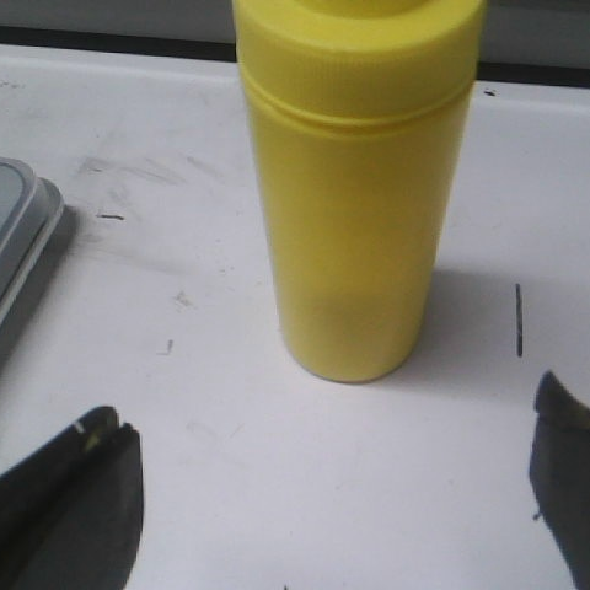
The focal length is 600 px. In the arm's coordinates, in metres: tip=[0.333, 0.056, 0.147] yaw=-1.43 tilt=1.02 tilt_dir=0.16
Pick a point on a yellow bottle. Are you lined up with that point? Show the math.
Yellow bottle: at (357, 85)
Spot straight below the gripper: (348, 587)
Error right in the picture ≈ 0.008 m
Error up in the picture ≈ 0.072 m
Picture right, in the arm's axes = (cos(yaw), sin(yaw)) = (cos(-1.43), sin(-1.43)) = (0.140, -0.990)
Picture up, in the arm's axes = (-sin(yaw), cos(yaw)) = (0.990, 0.140)
Move = error right * picture right + error up * picture up = 0.008 * (0.140, -0.990) + 0.072 * (0.990, 0.140) = (0.072, 0.002) m
Goal = tip + move = (0.333, 0.056) + (0.072, 0.002) = (0.405, 0.058) m
Length of the move = sqrt(0.072^2 + 0.002^2) = 0.072 m
Lined up (within 0.02 m)? 0.072 >= 0.02, so no
